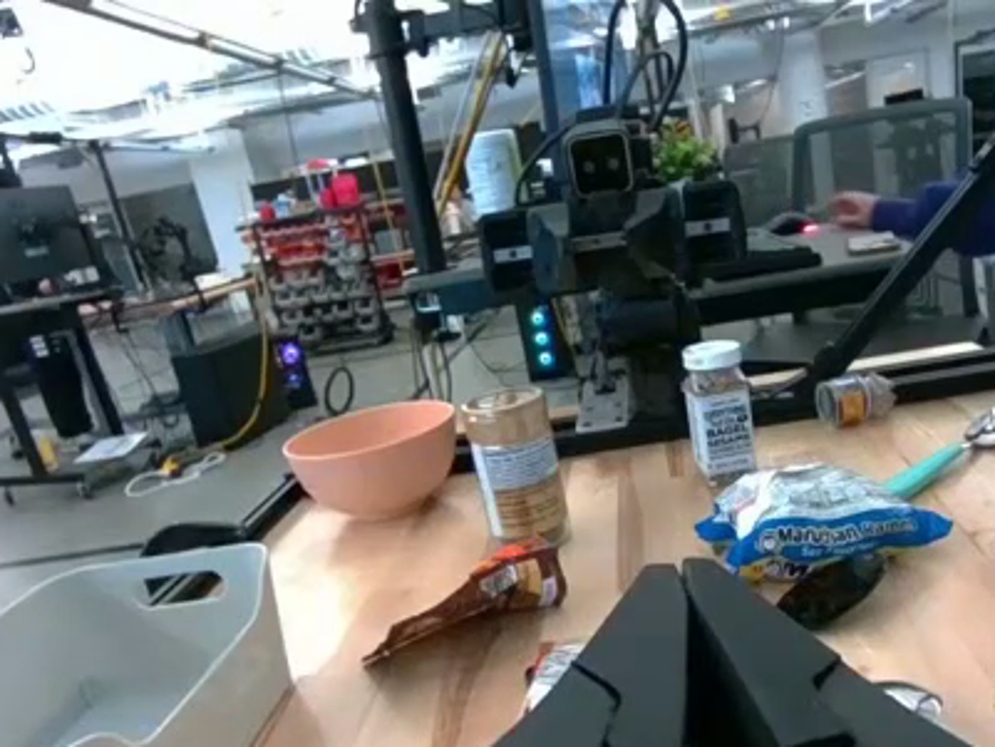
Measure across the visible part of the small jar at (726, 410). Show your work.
True size ≈ 5.0 cm
Edge pixels: (687, 417), (751, 407)
Size in pixels = sqrt((751 - 687)^2 + (417 - 407)^2) = 65 px
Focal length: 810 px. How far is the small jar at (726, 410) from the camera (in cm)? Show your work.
Depth = focal length * true size / size in pixels = 810 * 5.0 / 65 = 62.3 cm
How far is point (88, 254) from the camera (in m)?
3.908
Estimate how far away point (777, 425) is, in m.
0.754
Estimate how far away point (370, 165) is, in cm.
507.7
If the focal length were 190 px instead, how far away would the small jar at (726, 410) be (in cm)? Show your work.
Depth = focal length * true size / size in pixels = 190 * 5.0 / 65 = 14.6 cm
